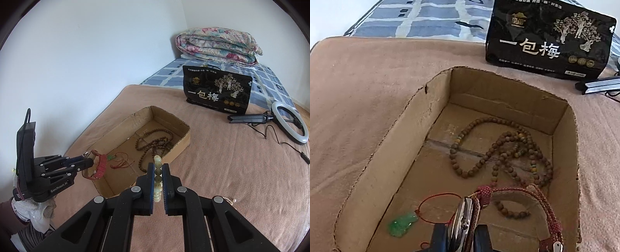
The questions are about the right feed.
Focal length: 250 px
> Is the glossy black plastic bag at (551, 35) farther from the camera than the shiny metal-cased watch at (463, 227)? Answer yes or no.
yes
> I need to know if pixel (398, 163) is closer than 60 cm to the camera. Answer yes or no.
yes
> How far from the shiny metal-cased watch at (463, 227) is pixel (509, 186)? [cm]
15.7 cm
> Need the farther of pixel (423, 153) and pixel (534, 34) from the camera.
pixel (534, 34)
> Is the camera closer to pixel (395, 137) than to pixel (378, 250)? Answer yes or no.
no
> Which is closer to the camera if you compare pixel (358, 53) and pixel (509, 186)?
pixel (509, 186)
